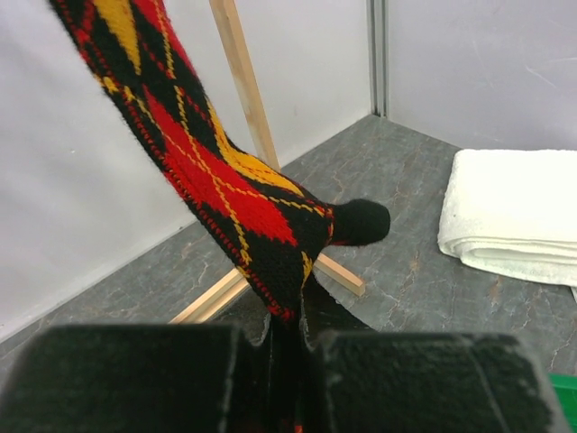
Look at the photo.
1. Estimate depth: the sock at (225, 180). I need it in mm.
94
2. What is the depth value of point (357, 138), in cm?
73
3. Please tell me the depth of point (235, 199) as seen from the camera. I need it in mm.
93
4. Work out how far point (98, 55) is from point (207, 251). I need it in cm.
52
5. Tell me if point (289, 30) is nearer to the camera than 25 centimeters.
no
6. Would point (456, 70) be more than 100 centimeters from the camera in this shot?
no
